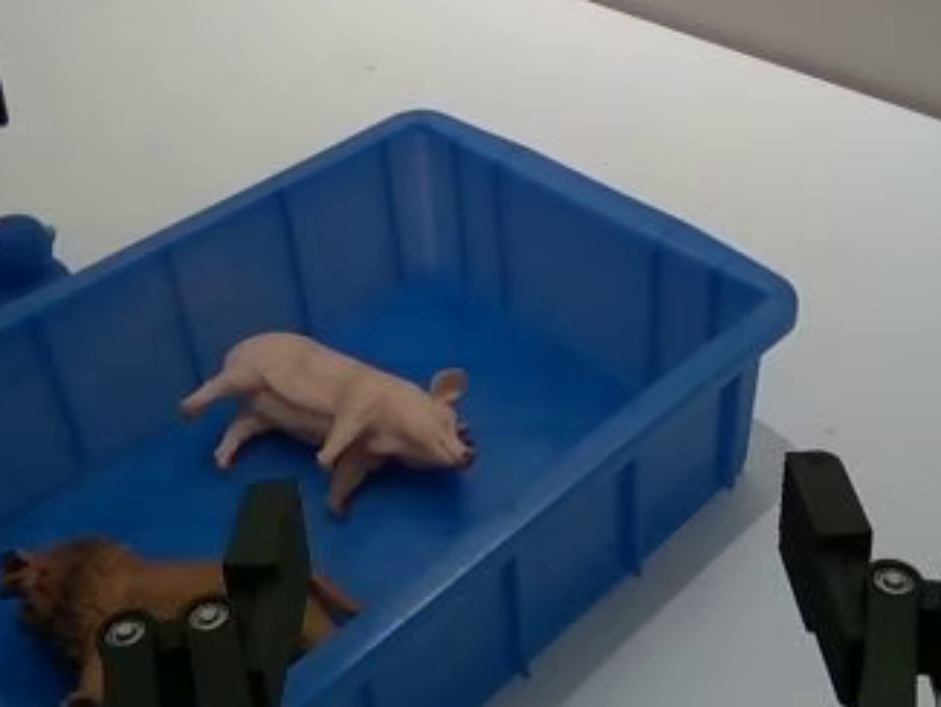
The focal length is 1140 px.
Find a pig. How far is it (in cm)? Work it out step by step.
Location: (363, 421)
Opposite edges: (190, 397), (473, 458)
Apparent size = sqrt((473 - 190)**2 + (458 - 397)**2) = 289 px
True size ~ 9.7 cm
Distance = focal length * true size / apparent size = 1140 * 9.7 / 289 = 38.3 cm
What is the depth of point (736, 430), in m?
0.35
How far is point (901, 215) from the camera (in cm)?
49.2
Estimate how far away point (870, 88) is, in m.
0.59
